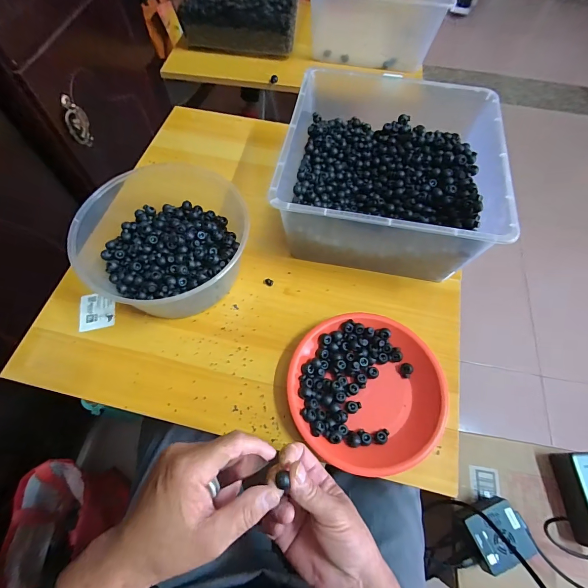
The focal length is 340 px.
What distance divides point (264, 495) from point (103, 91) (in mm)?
707

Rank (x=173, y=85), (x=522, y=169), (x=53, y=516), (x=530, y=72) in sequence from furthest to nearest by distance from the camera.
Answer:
1. (x=530, y=72)
2. (x=522, y=169)
3. (x=173, y=85)
4. (x=53, y=516)

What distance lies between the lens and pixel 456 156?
51.2 cm

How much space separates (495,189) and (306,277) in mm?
281

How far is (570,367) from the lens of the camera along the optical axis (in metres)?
1.534

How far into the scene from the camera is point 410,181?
1.740 ft

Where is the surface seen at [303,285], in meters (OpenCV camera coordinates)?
(0.015, -0.013, 0.515)

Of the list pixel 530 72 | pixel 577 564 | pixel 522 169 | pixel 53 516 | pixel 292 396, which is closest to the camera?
pixel 292 396

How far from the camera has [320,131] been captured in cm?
55.5

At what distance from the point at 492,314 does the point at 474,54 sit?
1665mm

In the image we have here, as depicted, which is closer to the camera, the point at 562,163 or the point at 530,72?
the point at 562,163

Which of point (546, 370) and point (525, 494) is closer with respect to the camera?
point (525, 494)

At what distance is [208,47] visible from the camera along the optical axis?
0.759m

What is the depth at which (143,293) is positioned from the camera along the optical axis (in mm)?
462

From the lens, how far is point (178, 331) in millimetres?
479

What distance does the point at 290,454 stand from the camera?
332 mm

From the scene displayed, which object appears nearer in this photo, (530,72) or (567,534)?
(567,534)

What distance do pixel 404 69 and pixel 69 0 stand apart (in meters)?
0.635

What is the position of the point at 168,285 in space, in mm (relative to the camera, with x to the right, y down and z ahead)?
(-172, -11, 462)

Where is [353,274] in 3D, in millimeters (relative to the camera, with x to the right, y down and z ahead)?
(92, -31, 519)

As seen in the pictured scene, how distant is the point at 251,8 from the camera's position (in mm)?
687

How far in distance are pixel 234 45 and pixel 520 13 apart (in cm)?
171.7

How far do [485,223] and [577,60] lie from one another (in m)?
1.754
